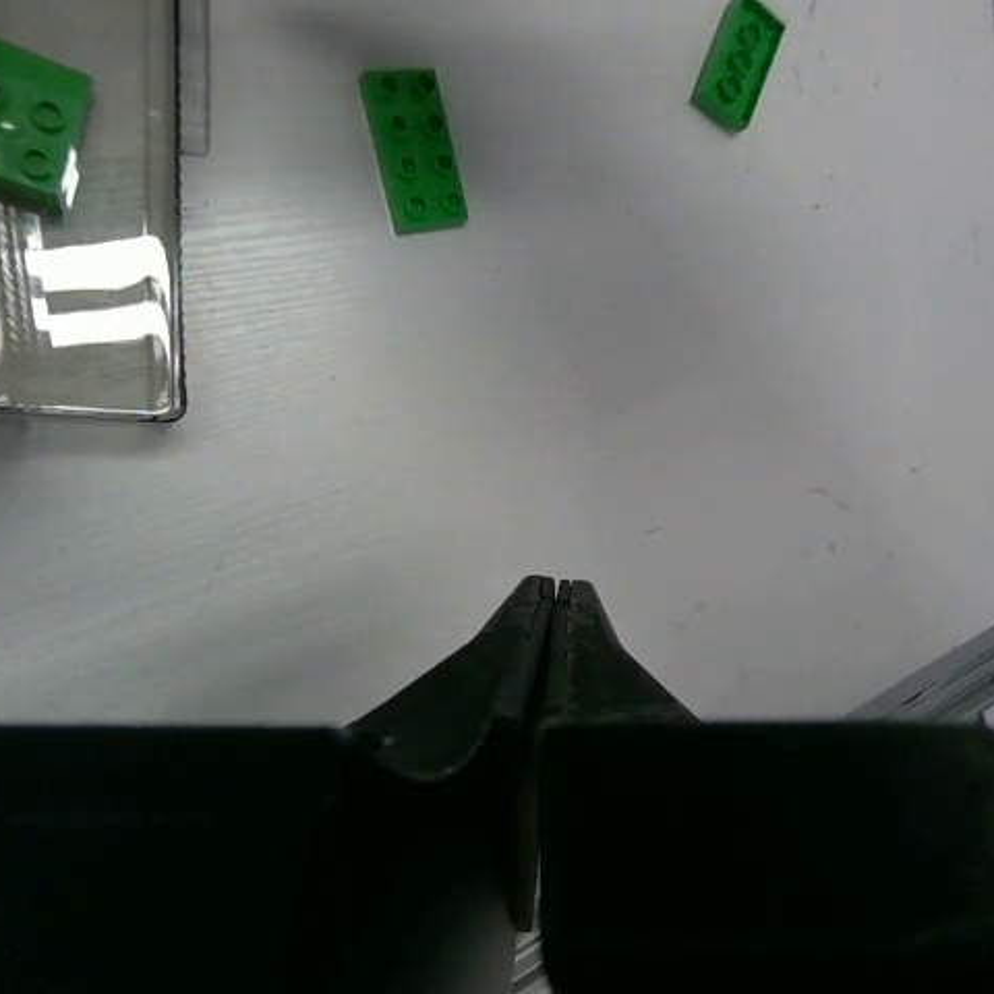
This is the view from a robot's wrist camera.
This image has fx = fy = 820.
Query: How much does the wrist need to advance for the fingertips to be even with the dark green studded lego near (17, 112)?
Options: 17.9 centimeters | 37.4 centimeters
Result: 17.9 centimeters
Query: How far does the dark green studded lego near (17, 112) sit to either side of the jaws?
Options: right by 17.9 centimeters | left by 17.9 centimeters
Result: left by 17.9 centimeters
